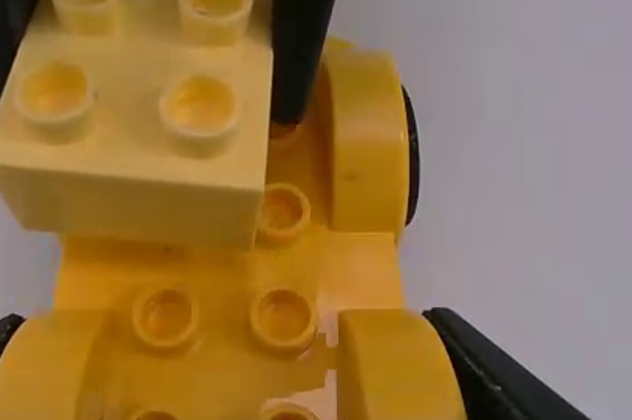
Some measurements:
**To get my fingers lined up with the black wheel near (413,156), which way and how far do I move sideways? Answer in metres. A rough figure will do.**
Right 0.03 m.

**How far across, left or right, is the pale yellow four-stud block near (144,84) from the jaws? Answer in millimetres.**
Left 11 mm.

